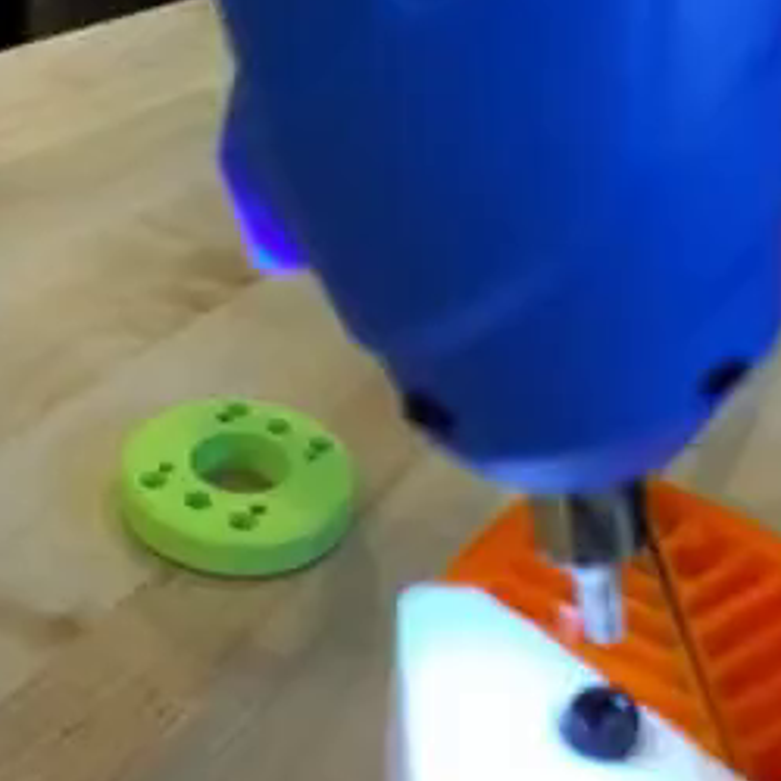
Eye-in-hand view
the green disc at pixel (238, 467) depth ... 44.9 centimeters
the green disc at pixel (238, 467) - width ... 8.5 centimeters
